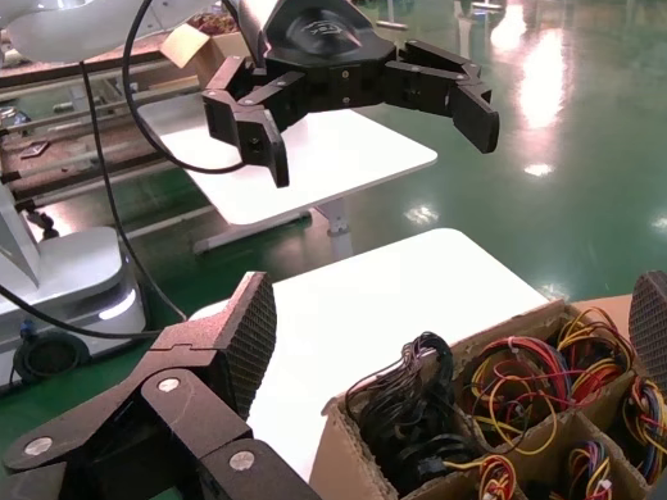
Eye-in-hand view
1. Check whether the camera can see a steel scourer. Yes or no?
no
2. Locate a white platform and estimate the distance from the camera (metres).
(381, 291), 1.03 metres
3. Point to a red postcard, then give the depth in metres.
I can't see the red postcard here.
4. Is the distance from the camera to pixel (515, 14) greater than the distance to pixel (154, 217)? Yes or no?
yes
